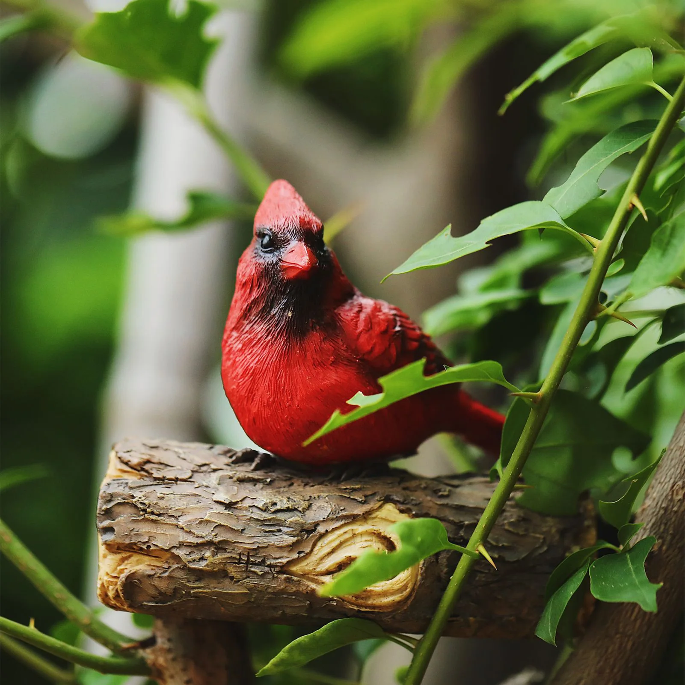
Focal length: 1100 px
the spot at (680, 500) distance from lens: 43.1 centimeters
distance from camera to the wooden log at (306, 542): 43.7 centimeters
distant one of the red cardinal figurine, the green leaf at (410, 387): the red cardinal figurine
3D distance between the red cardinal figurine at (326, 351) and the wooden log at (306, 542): 8.0 centimeters
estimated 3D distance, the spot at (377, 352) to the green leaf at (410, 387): 8.8 centimeters
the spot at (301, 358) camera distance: 46.1 centimeters
